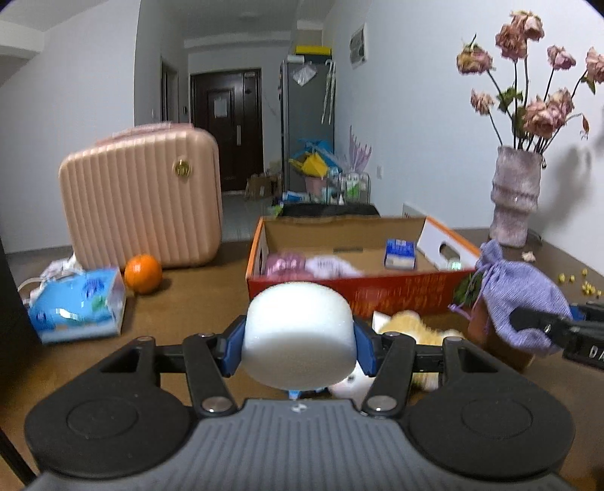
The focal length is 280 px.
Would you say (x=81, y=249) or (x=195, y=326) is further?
(x=81, y=249)

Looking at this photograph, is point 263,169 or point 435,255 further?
point 263,169

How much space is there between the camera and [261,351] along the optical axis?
0.12 meters

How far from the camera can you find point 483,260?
0.22 m

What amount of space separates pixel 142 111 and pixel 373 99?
7.109 ft

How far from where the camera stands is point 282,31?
340.2 centimetres

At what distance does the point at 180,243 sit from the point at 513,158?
2.371 ft

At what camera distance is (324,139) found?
2891 millimetres

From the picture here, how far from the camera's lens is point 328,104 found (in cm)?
273.4

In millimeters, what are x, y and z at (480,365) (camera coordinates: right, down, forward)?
(61, 38, 76)

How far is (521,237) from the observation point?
1.774 feet

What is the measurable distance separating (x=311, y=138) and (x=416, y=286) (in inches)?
112.12

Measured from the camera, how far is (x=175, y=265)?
1.538 ft

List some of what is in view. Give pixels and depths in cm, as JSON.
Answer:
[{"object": "yellow-and-white plush", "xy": [410, 325], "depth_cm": 24.1}, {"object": "blue packet", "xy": [398, 253], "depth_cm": 47.4}, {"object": "white foam cylinder", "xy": [298, 332], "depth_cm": 11.7}, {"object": "blue tissue pack", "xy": [75, 305], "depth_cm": 27.1}, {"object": "pink suitcase", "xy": [144, 196], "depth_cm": 40.5}, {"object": "red cardboard box", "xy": [377, 294], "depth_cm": 31.9}]

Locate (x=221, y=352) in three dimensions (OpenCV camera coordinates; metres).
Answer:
(-0.031, 0.038, 0.101)

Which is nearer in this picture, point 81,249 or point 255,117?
point 81,249

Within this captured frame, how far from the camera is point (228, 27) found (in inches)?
119.93

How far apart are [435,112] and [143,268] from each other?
1352mm
